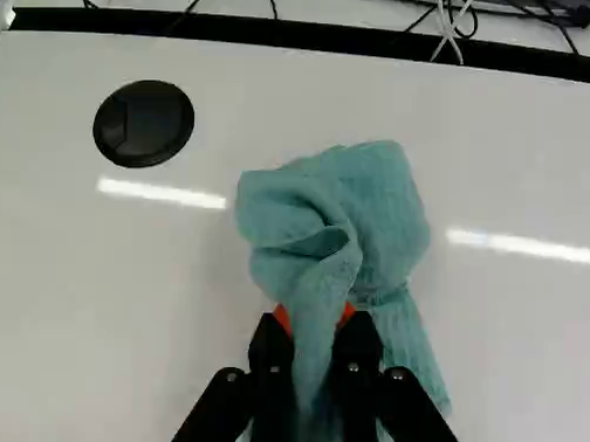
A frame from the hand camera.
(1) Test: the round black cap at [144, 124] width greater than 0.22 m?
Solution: nope
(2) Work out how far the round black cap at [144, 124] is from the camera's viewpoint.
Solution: Approximately 24.2 cm.
